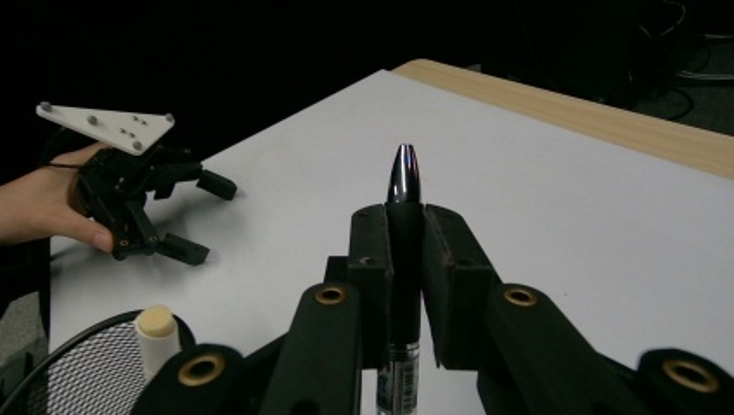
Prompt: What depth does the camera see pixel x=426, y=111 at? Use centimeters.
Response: ~47.5 centimeters

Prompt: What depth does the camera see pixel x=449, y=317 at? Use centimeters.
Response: ~7.4 centimeters

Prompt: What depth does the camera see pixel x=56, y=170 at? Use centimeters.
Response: ~32.7 centimeters

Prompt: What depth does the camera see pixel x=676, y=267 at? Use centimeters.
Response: ~25.0 centimeters

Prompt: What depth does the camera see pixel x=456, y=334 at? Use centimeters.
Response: ~7.5 centimeters

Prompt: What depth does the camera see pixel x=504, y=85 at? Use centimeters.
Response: ~52.2 centimeters

